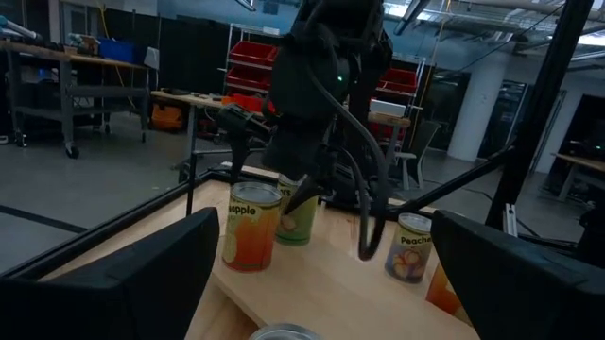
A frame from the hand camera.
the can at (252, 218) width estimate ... 0.062m.
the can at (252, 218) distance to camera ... 0.380m.
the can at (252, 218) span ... 0.114m.
